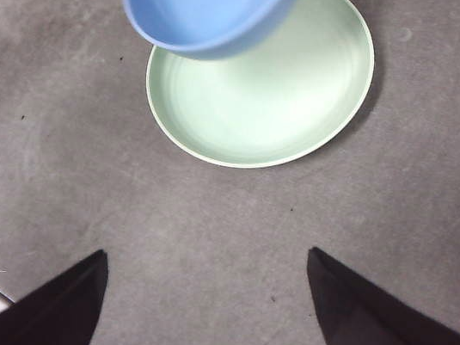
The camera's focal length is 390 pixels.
### Which way in the image, up or down, should the robot move the green plate at (262, 107) to put it at the blue bowl at (201, 10)?
up

### Is the green plate at (262, 107) hovering to the left of the claw? Answer yes or no.
No.

